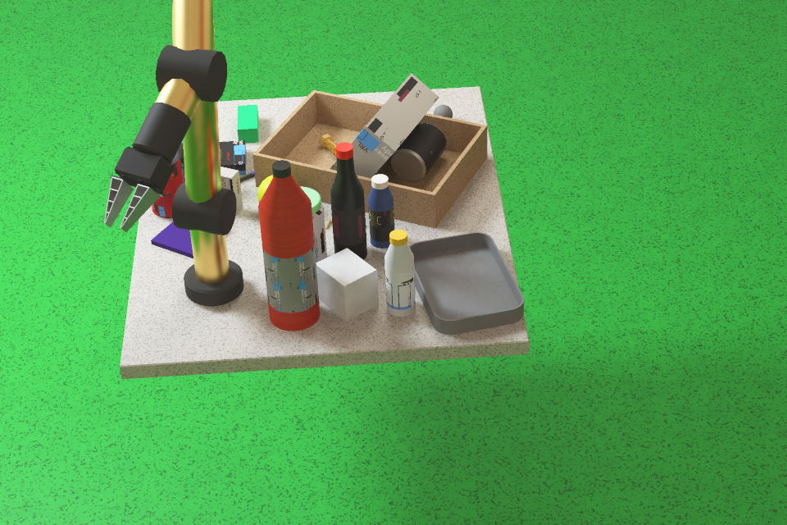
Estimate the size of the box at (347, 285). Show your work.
True size ≈ 11.3 cm
Endpoints: (332, 254), (361, 312)
Apparent size = √((361 - 332)² + (312 - 254)²) = 65 px
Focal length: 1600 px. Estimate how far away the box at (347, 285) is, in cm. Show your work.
Distance = focal length · true size / apparent size = 1600 · 11.3 / 65 = 278.2 cm
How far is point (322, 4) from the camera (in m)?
5.259
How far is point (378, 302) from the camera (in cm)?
279.0
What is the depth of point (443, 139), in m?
3.123
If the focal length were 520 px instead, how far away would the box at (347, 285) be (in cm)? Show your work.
Distance = focal length · true size / apparent size = 520 · 11.3 / 65 = 90.4 cm
